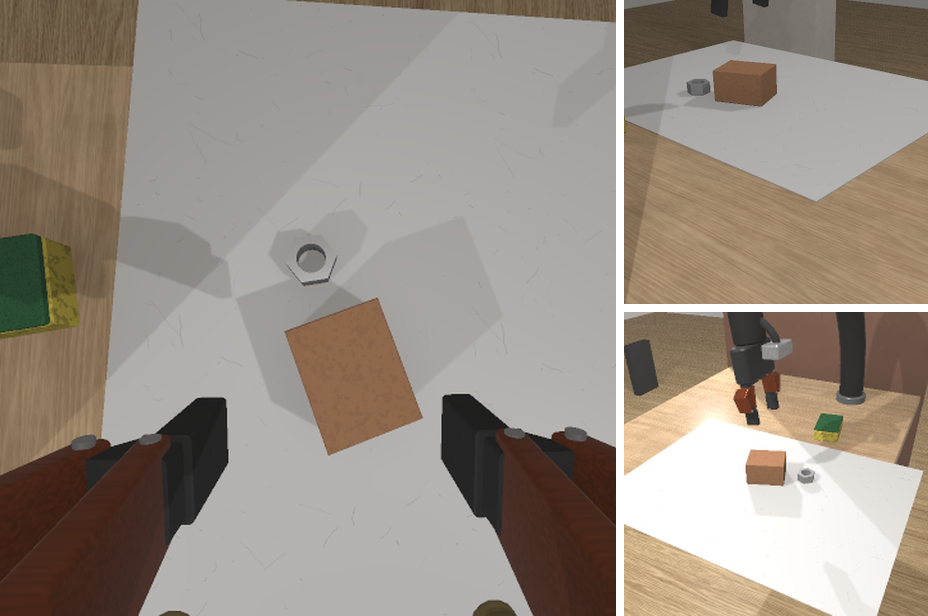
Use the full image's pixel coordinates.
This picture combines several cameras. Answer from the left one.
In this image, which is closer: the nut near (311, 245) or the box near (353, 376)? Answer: the box
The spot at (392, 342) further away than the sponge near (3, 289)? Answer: nope
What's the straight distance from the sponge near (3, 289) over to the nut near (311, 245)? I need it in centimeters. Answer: I get 19.6 centimeters.
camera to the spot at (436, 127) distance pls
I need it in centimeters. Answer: 26.0 centimeters from the camera.
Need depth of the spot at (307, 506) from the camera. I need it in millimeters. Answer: I'd estimate 242 millimeters.
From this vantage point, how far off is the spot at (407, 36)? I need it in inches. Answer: Its depth is about 10.6 inches.
